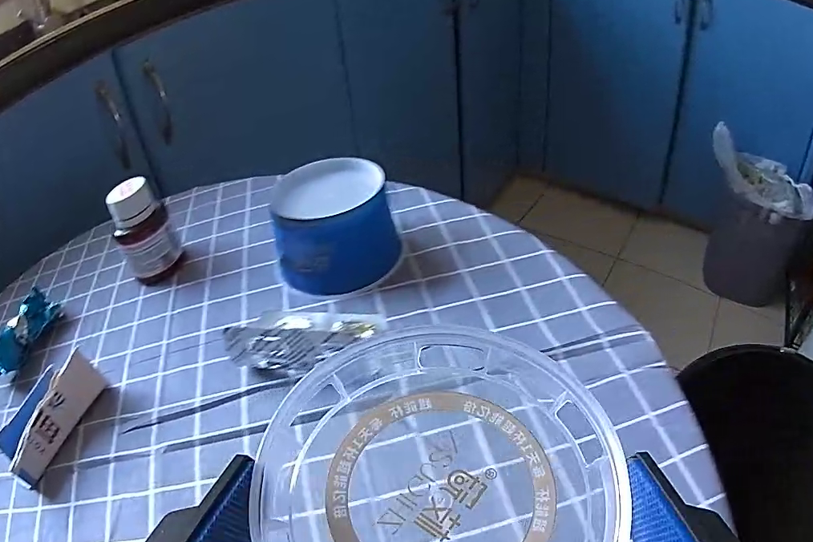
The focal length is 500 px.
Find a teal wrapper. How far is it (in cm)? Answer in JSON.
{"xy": [22, 329], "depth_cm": 25.4}
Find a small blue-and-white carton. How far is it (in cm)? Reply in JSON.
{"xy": [54, 423], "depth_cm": 21.1}
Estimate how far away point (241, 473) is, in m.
0.10
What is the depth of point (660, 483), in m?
0.10
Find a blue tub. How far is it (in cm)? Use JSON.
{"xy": [334, 232], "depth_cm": 26.3}
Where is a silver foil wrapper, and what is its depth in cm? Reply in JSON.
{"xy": [290, 341], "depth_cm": 22.6}
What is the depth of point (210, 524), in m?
0.08
